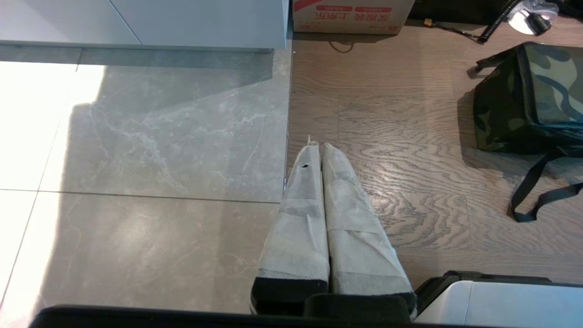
1. Tell me: pixel (31, 74) or pixel (458, 213), which is nearer the camera?
Pixel (458, 213).
2. Roughly how far is pixel (91, 141) from pixel (314, 135) in the actual scene (centimeters)?
57.9 centimeters.
3. Out of pixel (91, 141) and pixel (501, 94), which is closer in?
Pixel (501, 94).
4. What depth does the camera see pixel (314, 135) at (centimeters)?
74.8 centimeters.
5. I'm trying to figure out if pixel (495, 112) or pixel (458, 79) is closer to the camera. Which?
Pixel (495, 112).
6. What is the true 3D distance from pixel (458, 213) to pixel (501, 94) (centimeters)?
28.4 centimeters.
7. Estimate the true distance between pixel (495, 112) and pixel (31, 74). In centimeters, please.
122.5 centimeters.
